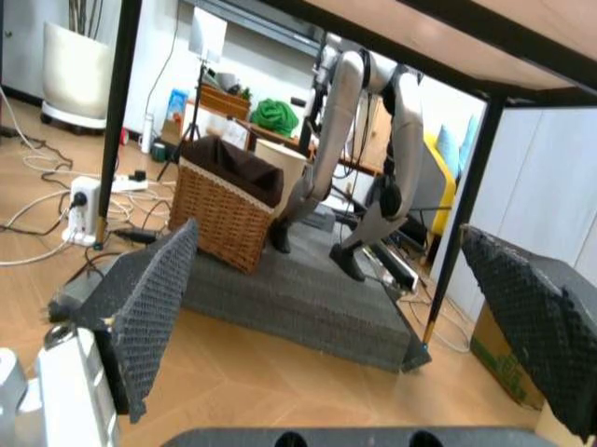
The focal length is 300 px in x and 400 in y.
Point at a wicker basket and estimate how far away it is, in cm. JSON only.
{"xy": [233, 219], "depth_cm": 93.5}
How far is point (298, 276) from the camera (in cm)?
108.4
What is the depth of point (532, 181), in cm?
143.3
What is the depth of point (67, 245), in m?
0.985
